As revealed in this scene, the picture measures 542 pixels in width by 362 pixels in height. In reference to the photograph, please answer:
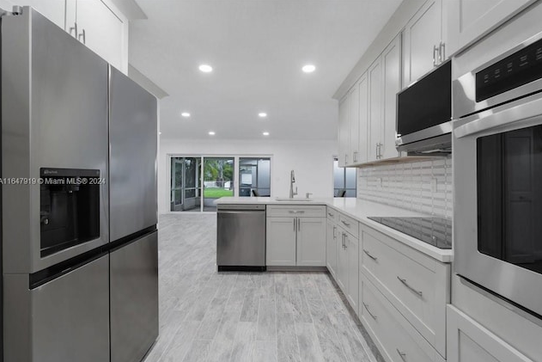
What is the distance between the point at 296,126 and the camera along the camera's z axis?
6.52 meters

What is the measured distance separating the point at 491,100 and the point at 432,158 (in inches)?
59.6

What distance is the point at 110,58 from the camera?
172cm

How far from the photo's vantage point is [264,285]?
2849mm

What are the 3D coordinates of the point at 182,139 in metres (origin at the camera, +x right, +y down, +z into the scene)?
(-2.87, -1.34, 8.32)

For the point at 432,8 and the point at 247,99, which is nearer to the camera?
the point at 432,8

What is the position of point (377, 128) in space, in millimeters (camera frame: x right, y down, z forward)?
(997, -490, 2399)

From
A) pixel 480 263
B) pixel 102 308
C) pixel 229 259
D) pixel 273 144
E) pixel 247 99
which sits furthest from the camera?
pixel 273 144

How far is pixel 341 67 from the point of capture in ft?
9.62

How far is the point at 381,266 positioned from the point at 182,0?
2.28 m

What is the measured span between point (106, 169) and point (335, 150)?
793 cm

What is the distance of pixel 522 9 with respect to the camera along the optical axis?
646 millimetres

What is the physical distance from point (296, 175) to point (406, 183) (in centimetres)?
603

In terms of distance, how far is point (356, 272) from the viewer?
2.03m

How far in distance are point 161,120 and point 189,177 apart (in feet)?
9.68

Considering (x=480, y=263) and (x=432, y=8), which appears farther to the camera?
(x=432, y=8)

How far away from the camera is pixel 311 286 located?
110 inches

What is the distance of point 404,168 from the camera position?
253cm

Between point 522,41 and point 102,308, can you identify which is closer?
point 522,41

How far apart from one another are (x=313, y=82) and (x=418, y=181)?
1.91 m

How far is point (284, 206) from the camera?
10.7ft

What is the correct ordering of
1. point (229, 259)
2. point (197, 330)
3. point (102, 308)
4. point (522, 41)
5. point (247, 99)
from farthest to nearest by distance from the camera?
point (247, 99) > point (229, 259) > point (197, 330) > point (102, 308) > point (522, 41)

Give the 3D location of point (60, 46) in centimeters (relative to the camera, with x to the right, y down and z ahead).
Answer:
(-76, -49, 93)
